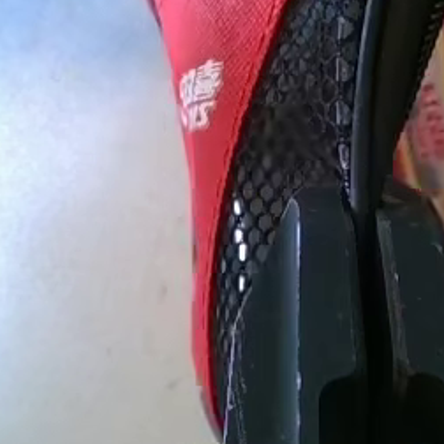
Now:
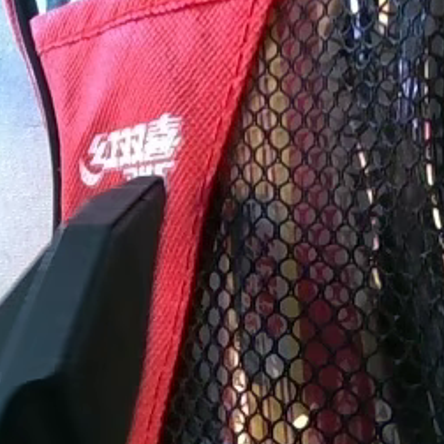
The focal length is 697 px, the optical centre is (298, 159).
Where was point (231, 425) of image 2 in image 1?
hidden
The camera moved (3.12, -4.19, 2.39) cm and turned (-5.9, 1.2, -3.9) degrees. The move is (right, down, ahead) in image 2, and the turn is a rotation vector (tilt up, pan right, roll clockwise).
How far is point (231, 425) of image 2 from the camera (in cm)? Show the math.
In image 1: hidden, so can't triangulate
Estimated depth: about 12.7 cm
